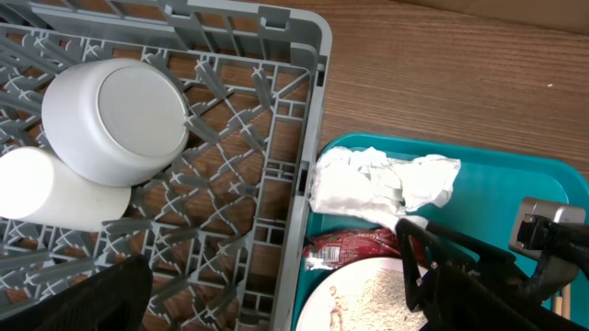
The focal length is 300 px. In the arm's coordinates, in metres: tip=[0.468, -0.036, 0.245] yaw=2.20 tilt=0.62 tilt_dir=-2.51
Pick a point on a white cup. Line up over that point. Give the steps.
White cup: at (51, 198)
Spot straight below the gripper: (294, 237)
Offset right in the picture ≈ -0.194 m
Offset up in the picture ≈ 0.030 m
Picture right, in the arm's axes = (cos(yaw), sin(yaw)) = (cos(2.20), sin(2.20)) = (-0.589, 0.808)
Picture up, in the arm's axes = (-sin(yaw), cos(yaw)) = (-0.808, -0.589)
Move = offset right × picture right + offset up × picture up = -0.194 × (-0.589, 0.808) + 0.030 × (-0.808, -0.589) = (0.090, -0.174) m
Target = tip + move = (0.468, -0.036) + (0.090, -0.174) = (0.558, -0.210) m
Distance to move = √(0.090² + (-0.174)²) = 0.196 m
Lined up before the move (within 0.02 m)? 0.196 ≥ 0.02, so no
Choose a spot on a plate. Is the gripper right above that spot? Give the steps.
Plate: at (342, 285)
Spot straight below the gripper: (294, 237)
Offset right in the picture ≈ 0.051 m
Offset up in the picture ≈ -0.056 m
Picture right, in the arm's axes = (cos(yaw), sin(yaw)) = (cos(2.20), sin(2.20)) = (-0.589, 0.808)
Picture up, in the arm's axes = (-sin(yaw), cos(yaw)) = (-0.808, -0.589)
Move = offset right × picture right + offset up × picture up = 0.051 × (-0.589, 0.808) + (-0.056) × (-0.808, -0.589) = (0.015, 0.074) m
Target = tip + move = (0.468, -0.036) + (0.015, 0.074) = (0.483, 0.038) m
Distance to move = √(0.015² + 0.074²) = 0.076 m
Lined up (within 0.02 m)? 0.076 ≥ 0.02, so no
